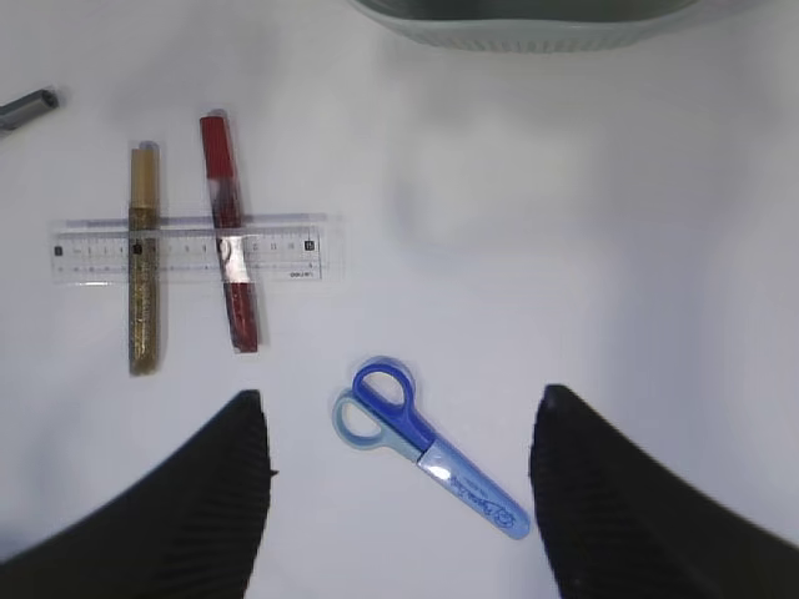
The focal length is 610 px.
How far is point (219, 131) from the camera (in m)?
0.331
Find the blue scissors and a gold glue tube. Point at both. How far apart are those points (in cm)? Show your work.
Blue scissors: at (406, 431), depth ≈ 33.2 cm
Gold glue tube: at (142, 217), depth ≈ 34.5 cm
Difference in the image plane ≈ 18.8 cm
Depth difference = 34.5 - 33.2 = 1.3 cm
Straight-line distance = √(difference in the image plane² + depth difference²) = √(18.8² + 1.3²) = 18.8 cm
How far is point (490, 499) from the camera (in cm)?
32.7
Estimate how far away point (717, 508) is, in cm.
7.7
